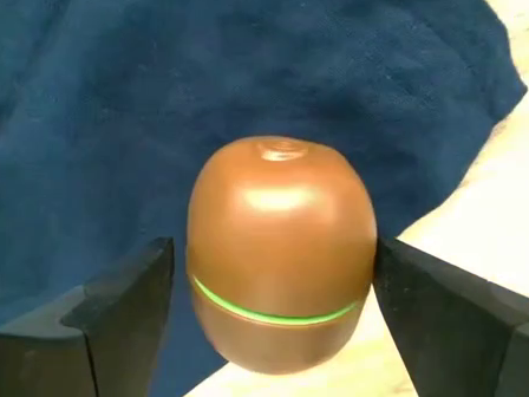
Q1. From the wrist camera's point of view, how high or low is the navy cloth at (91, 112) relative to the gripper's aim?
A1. up by 3.6 centimetres

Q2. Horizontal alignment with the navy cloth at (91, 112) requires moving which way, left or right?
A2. left

